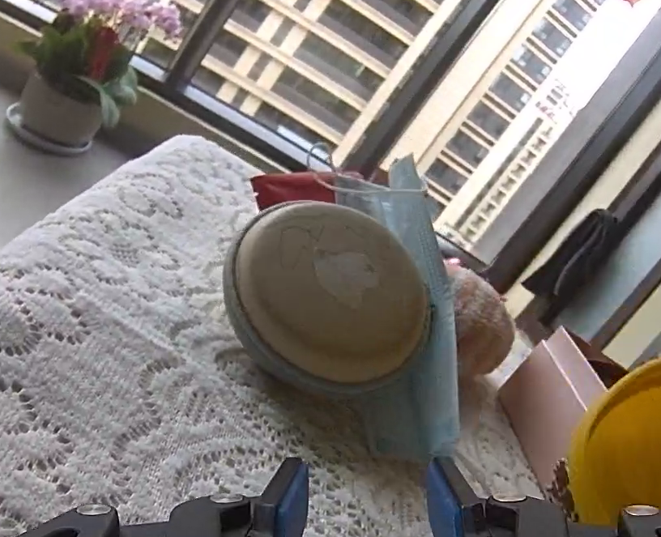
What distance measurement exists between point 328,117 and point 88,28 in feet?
2.736

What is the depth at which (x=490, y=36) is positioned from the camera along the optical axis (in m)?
1.825

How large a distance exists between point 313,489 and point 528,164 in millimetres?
2030

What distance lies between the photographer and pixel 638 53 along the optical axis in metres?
1.864

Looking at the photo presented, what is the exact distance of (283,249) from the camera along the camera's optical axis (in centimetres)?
27.1

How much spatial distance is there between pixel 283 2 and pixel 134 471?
180.6 cm

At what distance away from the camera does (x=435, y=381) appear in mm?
279

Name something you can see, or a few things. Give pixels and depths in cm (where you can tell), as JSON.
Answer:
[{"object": "beige round case", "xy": [332, 293], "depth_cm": 26.6}, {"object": "lace cloth", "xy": [40, 358]}, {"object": "blue face mask", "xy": [429, 358], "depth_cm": 28.3}]

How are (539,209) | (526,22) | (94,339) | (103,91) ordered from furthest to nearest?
1. (539,209)
2. (526,22)
3. (103,91)
4. (94,339)

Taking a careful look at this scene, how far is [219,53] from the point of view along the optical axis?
5.919 ft

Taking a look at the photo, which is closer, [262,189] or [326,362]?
[326,362]

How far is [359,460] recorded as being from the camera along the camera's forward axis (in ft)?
0.805

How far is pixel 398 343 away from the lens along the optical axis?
0.273 meters

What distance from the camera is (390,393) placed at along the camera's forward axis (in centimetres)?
28.4

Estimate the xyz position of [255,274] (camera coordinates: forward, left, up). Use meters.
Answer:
(0.263, 0.033, -0.002)

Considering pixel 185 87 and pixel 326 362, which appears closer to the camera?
pixel 326 362

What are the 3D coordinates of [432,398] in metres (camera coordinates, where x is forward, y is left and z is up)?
(0.277, -0.048, -0.061)

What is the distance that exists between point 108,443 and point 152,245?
137 millimetres
